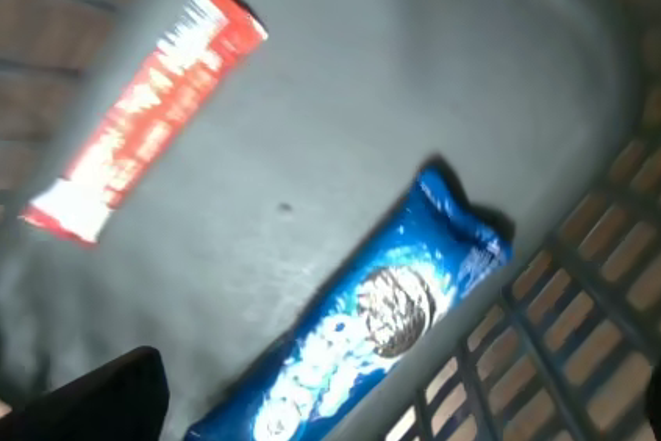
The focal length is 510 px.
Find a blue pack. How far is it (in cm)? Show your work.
Location: (436, 250)
Edges: (313, 309), (382, 379)
Span in pixels = √((382 − 313)² + (379 − 309)²) = 98 px
Real span ≈ 5.2 cm
Depth = focal length × real span ÷ span in pixels = 510 × 5.2 ÷ 98 = 27.1 cm
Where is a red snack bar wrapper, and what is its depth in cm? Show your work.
Location: (217, 32)
Edges: (49, 230), (238, 3)
Span in pixels = √((238 − 49)² + (230 − 3)²) = 295 px
Real span ≈ 15.7 cm
Depth = focal length × real span ÷ span in pixels = 510 × 15.7 ÷ 295 = 27.1 cm
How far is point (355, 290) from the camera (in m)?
0.256
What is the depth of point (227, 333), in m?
0.283
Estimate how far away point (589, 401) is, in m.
0.165
